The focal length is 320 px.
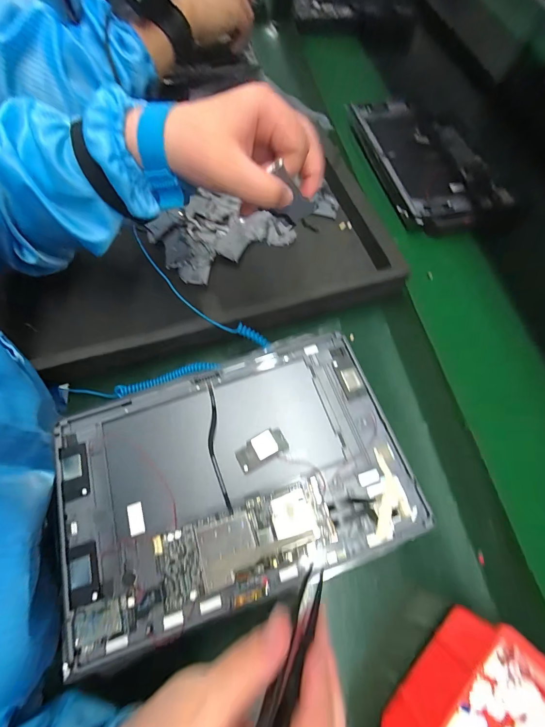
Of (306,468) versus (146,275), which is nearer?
(306,468)

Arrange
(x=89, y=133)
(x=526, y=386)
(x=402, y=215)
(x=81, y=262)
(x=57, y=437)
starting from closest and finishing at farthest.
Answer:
(x=89, y=133) < (x=57, y=437) < (x=81, y=262) < (x=402, y=215) < (x=526, y=386)

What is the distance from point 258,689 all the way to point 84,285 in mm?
393

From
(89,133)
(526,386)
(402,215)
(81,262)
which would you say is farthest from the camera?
(526,386)

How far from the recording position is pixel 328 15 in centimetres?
63.4

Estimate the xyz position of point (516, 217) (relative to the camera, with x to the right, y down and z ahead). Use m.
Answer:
(0.319, -0.192, 0.414)

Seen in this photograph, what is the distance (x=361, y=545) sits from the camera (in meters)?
0.224

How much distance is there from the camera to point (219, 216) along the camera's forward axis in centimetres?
40.0

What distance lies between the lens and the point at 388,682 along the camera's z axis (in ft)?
0.797

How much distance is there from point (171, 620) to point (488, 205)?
55.7 centimetres

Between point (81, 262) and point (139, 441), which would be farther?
point (81, 262)

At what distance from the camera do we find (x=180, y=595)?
213 mm

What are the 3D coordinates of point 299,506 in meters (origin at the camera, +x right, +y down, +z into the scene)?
(0.020, 0.105, 0.232)

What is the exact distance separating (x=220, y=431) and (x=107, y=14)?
463 millimetres

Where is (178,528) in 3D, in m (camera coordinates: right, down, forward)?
(-0.068, 0.120, 0.229)

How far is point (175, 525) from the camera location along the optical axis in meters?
0.230

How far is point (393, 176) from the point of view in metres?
0.453

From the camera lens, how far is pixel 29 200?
9.49 inches

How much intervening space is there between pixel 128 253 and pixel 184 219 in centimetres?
8.0

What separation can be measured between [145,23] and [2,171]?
0.324 meters

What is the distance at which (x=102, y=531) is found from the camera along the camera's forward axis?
0.760 feet

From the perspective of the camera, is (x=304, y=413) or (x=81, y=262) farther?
(x=81, y=262)
